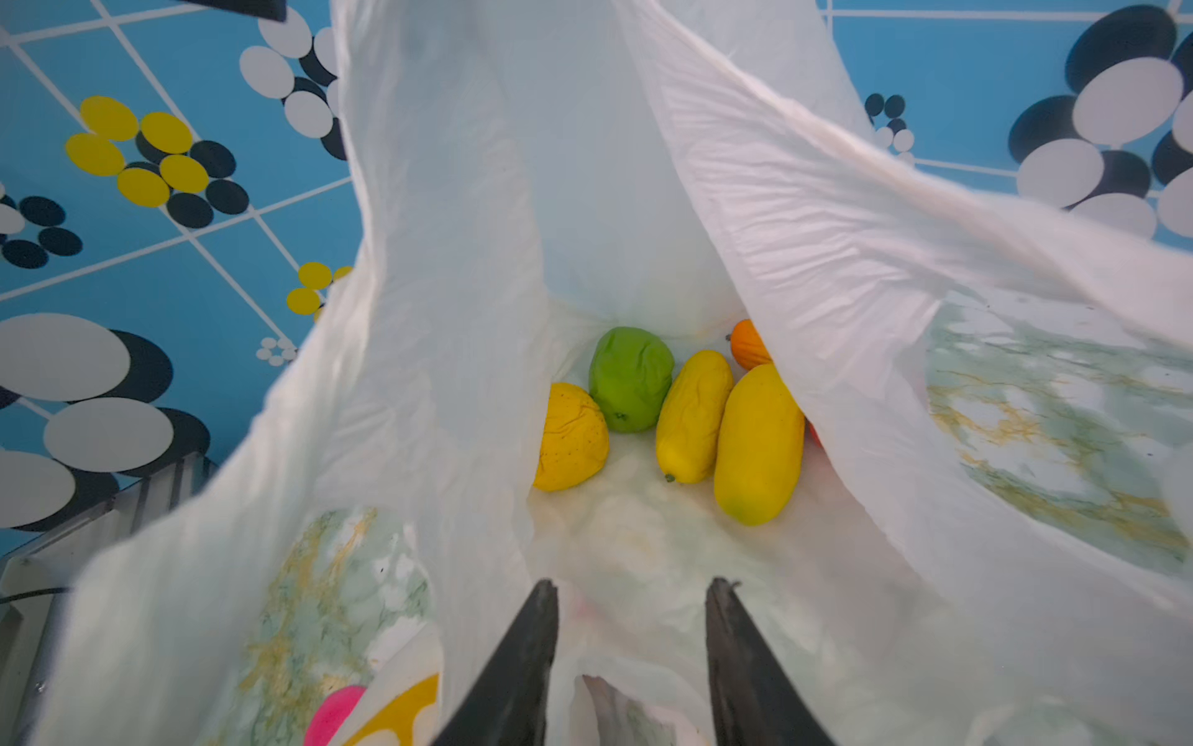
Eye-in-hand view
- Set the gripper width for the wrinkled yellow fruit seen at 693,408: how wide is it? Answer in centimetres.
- Close to 4.1 centimetres.
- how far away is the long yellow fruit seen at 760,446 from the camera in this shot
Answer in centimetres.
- It's roughly 26.5 centimetres from the lens.
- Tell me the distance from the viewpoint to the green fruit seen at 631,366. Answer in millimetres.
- Around 310 millimetres.
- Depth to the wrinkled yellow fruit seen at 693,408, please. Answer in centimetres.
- The camera is 28.5 centimetres from the wrinkled yellow fruit seen at 693,408.
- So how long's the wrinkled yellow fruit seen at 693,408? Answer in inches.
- Around 4.0 inches, longest side.
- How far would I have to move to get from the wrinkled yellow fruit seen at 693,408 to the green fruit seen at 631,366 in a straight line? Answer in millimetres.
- About 56 millimetres apart.
